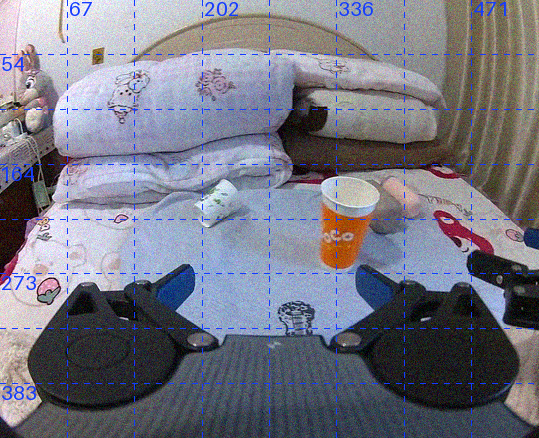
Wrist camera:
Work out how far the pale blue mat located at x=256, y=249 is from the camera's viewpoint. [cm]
42.8 cm
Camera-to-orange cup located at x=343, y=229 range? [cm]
32.7 cm
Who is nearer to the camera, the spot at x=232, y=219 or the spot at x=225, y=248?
the spot at x=225, y=248
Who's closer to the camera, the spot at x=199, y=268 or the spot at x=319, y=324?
the spot at x=319, y=324
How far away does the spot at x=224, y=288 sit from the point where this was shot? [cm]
35.1 cm
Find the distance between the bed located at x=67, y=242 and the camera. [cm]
42.0 cm
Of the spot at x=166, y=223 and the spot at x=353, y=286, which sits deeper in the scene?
the spot at x=166, y=223
